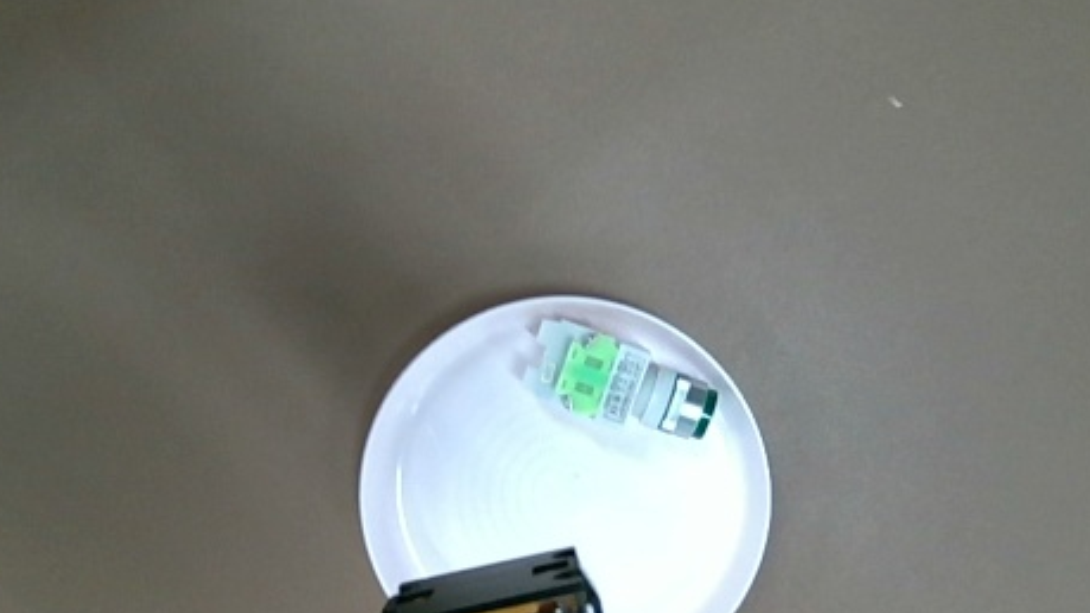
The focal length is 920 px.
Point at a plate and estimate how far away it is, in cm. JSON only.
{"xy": [480, 474], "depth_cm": 42.4}
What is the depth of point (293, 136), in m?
0.40
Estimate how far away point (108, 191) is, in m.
0.41
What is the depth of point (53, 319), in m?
0.42
